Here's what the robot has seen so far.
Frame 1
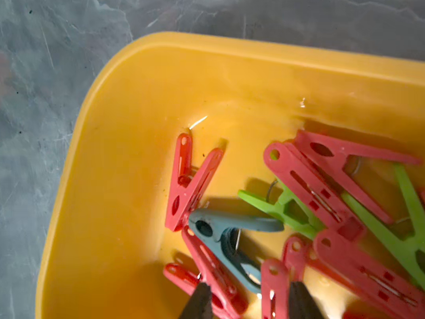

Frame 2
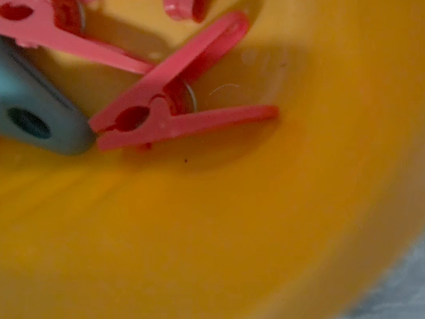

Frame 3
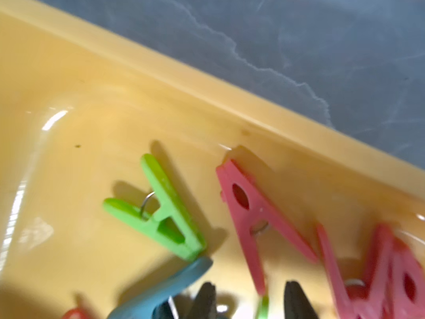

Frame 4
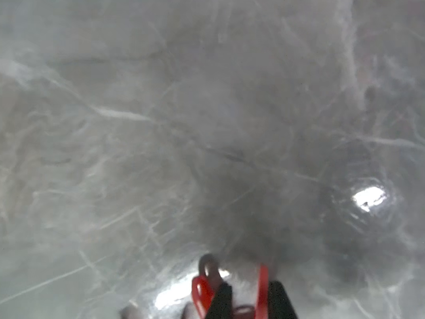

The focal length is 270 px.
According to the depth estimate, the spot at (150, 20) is ten centimetres from the camera.
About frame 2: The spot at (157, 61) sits eight centimetres from the camera.
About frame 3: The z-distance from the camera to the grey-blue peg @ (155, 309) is thirteen centimetres.
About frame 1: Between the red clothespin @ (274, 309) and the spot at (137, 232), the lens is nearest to the red clothespin @ (274, 309).
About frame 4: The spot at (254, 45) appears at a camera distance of nine centimetres.
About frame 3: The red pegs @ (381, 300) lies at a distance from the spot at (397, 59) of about ten centimetres.
